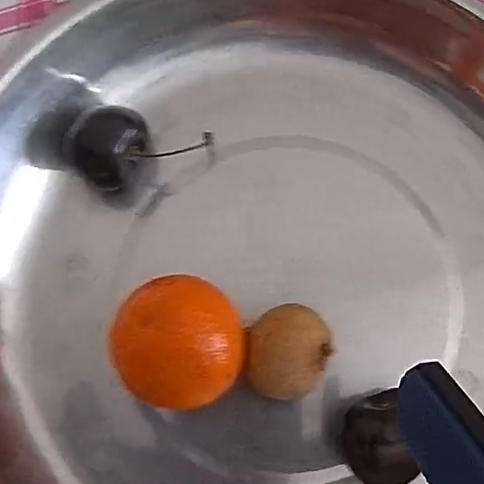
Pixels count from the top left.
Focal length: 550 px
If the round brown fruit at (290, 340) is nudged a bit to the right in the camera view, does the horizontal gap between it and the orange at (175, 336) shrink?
no
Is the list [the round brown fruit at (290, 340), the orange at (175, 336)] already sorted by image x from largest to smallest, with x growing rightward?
yes
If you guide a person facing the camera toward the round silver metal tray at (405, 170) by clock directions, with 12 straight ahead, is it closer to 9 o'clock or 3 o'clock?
9 o'clock
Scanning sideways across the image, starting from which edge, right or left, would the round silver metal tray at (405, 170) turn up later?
left
